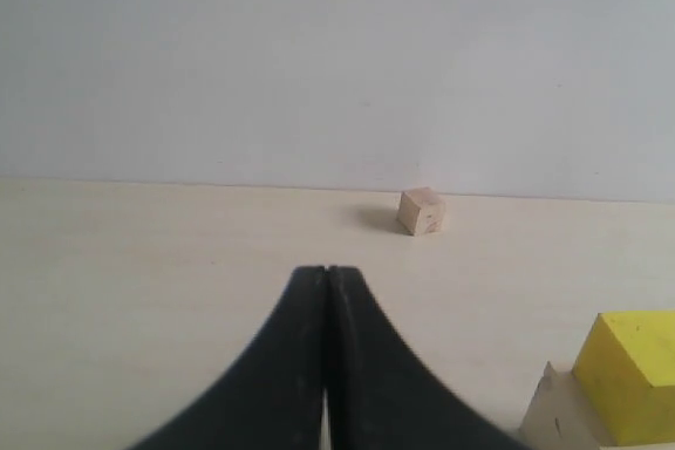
In a mirrored, selfie-style preview of this shot, which way from the yellow cube at x=639, y=363 is the small wood cube at x=420, y=208: left or right?
Right
Taking image rows numbered from the bottom, is the row of the small wood cube at x=420, y=208 minus the row of the yellow cube at x=639, y=363 positive or negative?
Positive
If each object's y is its pixel distance from the top edge of the image, which is farther from zero, the yellow cube at x=639, y=363 or the small wood cube at x=420, y=208?
The yellow cube
To fix the centring error on the yellow cube at x=639, y=363, should the camera be rotated left or right?
Right
